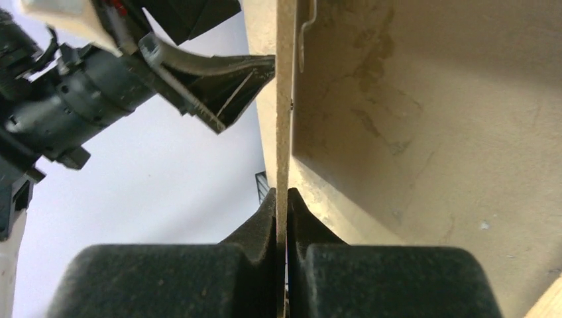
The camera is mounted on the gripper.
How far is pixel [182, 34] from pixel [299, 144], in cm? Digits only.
21.0

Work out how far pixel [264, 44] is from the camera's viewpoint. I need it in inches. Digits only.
16.2

